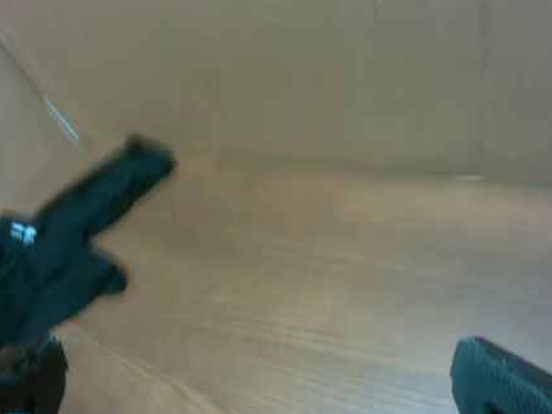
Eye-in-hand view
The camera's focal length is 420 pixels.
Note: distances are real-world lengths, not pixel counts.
The vector from point x=79, y=245 to point x=171, y=312 has a length of 9 inches.
The estimated depth of point x=325, y=106 from the camera is 23 inches.
From the lens, point x=249, y=18 is about 20 inches away.
From the lens, point x=247, y=337 is about 19 inches away.
Relative to the camera, point x=327, y=137 sits at a depth of 24 inches.
The photo places point x=79, y=245 at a depth of 27 inches.
In this image, the depth of point x=168, y=221 is roughly 27 inches.
